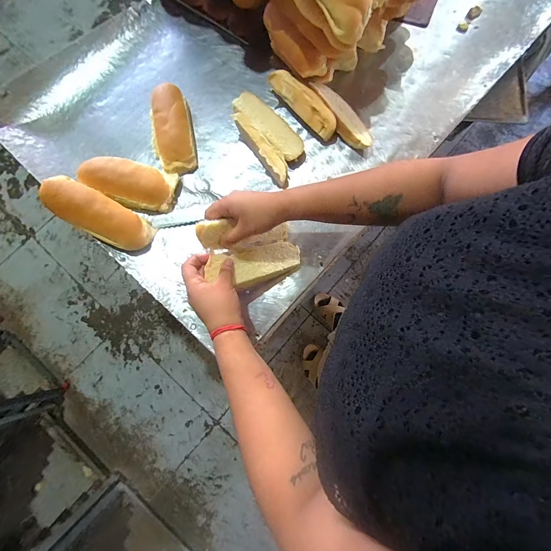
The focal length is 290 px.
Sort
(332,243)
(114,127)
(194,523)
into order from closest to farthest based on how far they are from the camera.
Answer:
(332,243) < (114,127) < (194,523)

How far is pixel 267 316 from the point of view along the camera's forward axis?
1.471 ft

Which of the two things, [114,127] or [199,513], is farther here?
[199,513]

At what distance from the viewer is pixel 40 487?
1.179 meters

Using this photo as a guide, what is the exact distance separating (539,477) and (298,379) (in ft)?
3.873

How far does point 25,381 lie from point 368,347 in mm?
1547

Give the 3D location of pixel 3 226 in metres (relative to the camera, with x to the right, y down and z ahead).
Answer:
(-1.244, -0.229, 1.375)

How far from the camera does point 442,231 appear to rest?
20.6cm

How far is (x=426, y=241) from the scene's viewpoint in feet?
0.696

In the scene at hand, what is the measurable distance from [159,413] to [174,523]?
0.392 metres

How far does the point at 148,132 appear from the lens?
0.511 m

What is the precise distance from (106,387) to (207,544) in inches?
28.32

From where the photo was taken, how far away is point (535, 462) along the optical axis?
0.377 feet

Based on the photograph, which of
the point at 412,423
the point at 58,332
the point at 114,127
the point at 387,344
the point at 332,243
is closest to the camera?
the point at 412,423

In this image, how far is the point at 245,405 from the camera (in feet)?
0.985

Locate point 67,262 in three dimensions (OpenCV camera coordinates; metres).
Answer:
(-0.940, -0.063, 1.352)

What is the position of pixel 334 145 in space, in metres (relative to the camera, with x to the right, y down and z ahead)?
(0.106, -0.231, 0.498)

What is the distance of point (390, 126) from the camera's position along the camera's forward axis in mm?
504

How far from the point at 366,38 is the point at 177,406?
1339mm

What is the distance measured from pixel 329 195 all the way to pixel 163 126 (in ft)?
1.038

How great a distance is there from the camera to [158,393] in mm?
1247
